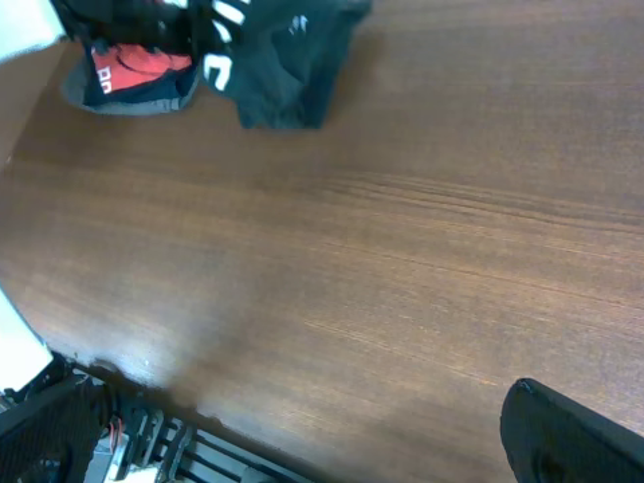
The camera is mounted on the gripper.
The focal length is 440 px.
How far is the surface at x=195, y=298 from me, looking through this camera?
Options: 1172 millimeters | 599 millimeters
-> 599 millimeters
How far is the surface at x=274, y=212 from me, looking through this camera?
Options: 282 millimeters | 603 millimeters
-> 603 millimeters
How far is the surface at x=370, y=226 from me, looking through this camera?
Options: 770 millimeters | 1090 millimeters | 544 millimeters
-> 544 millimeters
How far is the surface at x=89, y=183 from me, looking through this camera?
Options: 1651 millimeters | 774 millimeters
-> 774 millimeters
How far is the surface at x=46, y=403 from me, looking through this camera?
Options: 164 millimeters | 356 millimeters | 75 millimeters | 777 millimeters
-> 75 millimeters
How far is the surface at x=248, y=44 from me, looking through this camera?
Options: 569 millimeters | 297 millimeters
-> 569 millimeters
